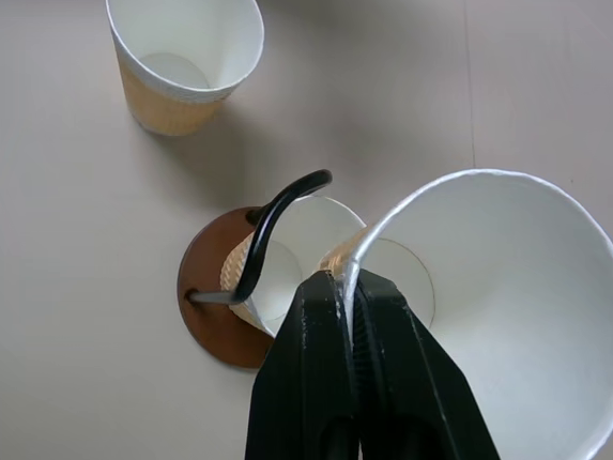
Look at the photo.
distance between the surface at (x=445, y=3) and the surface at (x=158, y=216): 34.6 centimeters.
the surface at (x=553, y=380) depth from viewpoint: 10.0 centimeters.
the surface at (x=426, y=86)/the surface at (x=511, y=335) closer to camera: The surface at (x=511, y=335).
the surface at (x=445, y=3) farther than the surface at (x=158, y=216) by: 15.0 centimeters.
